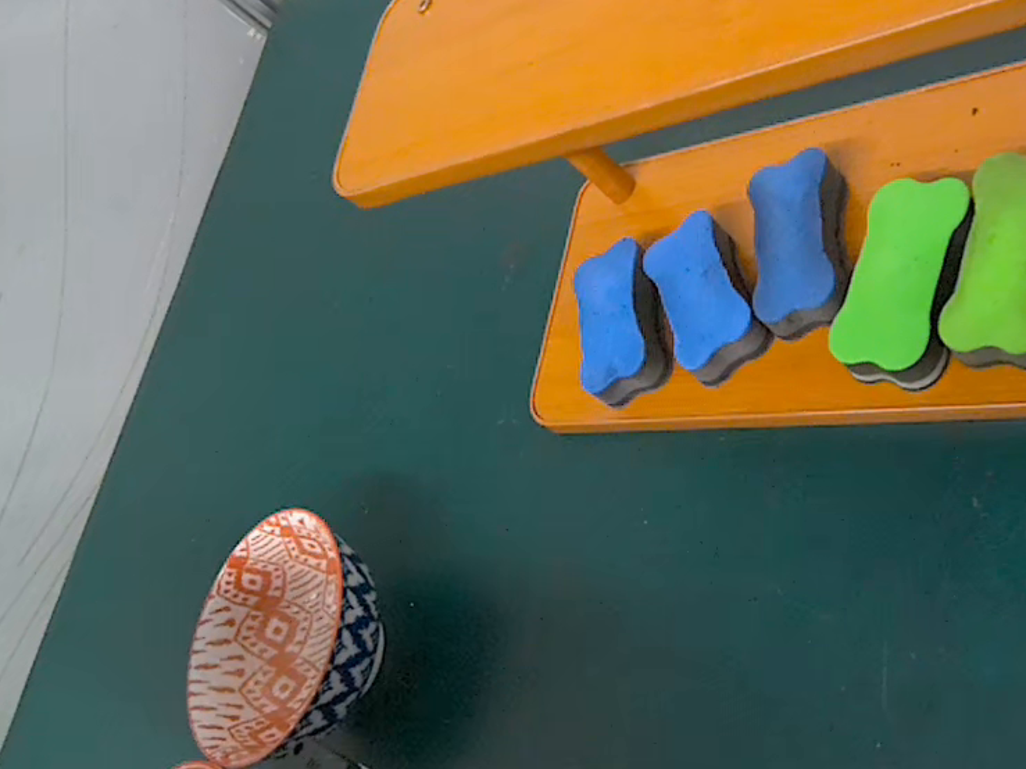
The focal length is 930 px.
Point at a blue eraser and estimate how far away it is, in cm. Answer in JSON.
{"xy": [794, 189], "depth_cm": 38.1}
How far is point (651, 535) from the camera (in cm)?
40.5
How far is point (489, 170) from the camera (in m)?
0.328
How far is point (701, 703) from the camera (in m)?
0.361
